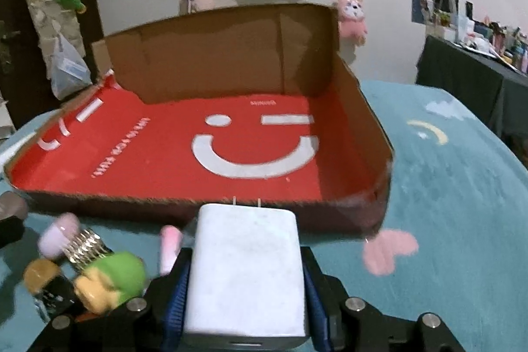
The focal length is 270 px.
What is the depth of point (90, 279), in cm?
13.2
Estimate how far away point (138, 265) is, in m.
0.151
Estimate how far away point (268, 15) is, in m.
0.306
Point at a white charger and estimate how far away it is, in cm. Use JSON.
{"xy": [244, 301], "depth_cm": 8.6}
